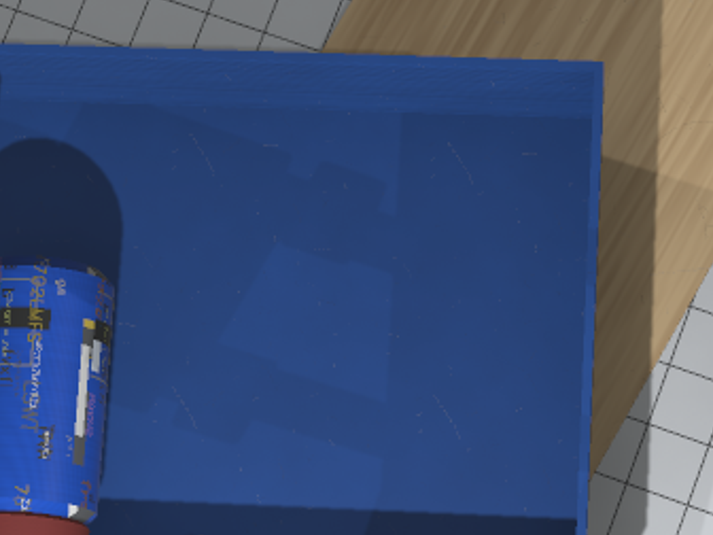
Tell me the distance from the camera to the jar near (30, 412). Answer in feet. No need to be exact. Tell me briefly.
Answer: Approximately 4 ft.
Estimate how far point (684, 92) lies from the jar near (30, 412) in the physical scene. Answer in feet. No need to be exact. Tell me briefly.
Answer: Looks like 1 ft.
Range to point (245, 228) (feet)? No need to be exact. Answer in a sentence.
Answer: The depth is 5 ft.
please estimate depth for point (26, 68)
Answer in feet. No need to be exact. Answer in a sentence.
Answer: The camera is 4 ft from point (26, 68).
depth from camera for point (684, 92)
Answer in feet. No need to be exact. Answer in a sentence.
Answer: I'd estimate 5 ft.
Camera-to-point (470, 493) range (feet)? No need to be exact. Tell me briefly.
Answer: Roughly 4 ft from the viewpoint.
